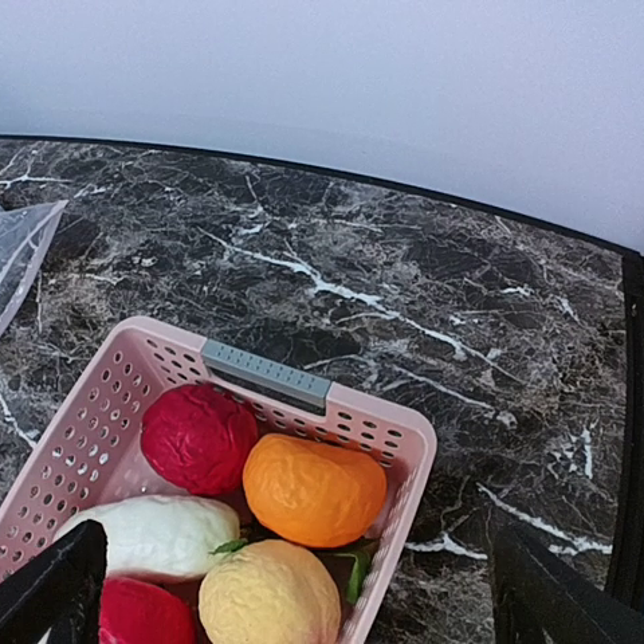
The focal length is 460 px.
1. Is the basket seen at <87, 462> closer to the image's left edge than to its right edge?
yes
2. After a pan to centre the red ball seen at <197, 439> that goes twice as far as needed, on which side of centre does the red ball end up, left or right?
right
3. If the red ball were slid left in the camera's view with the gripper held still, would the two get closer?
no
